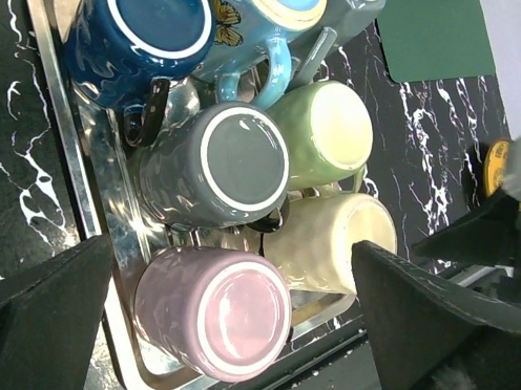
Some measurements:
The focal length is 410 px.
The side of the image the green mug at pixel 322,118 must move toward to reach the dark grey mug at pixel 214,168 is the left.
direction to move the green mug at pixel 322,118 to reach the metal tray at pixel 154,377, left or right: left
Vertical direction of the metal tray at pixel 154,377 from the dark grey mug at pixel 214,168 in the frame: down
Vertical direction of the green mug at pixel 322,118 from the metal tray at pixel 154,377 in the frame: up
